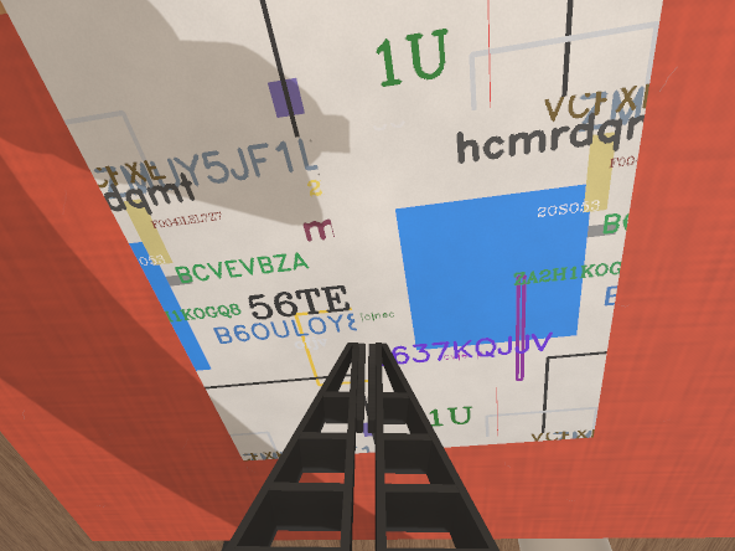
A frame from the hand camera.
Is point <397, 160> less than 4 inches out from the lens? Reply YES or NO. NO.
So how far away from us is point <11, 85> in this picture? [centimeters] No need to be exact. About 17 centimeters from the camera.
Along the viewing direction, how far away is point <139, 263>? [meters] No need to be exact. Approximately 0.22 meters.
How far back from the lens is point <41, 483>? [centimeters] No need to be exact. I'd estimate 199 centimeters.
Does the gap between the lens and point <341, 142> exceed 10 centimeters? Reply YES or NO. YES.
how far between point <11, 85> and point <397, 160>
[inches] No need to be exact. It comes to 6 inches.
